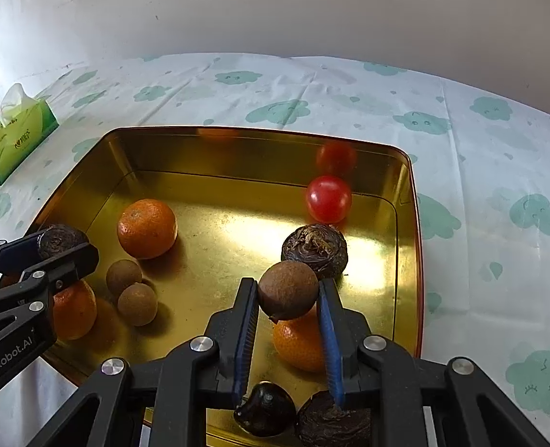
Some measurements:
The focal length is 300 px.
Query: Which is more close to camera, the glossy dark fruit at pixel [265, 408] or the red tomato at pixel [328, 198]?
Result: the glossy dark fruit
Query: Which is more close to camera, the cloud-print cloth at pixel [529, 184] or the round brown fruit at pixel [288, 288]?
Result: the round brown fruit
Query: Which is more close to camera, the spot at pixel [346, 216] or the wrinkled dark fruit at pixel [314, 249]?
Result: the wrinkled dark fruit at pixel [314, 249]
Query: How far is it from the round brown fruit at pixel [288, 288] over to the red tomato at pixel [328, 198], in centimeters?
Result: 8.7 centimeters
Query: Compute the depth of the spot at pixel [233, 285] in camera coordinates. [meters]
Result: 0.176 meters
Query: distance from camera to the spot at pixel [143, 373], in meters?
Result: 0.072 meters
